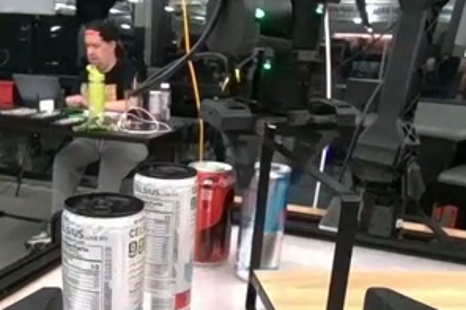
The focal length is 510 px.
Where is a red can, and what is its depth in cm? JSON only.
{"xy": [216, 181], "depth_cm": 61.1}
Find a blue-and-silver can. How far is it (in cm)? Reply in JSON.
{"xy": [276, 211], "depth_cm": 49.3}
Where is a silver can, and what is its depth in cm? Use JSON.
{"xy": [164, 180], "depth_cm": 43.2}
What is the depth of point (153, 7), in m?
3.488
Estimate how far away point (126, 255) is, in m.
0.336
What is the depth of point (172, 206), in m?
0.436
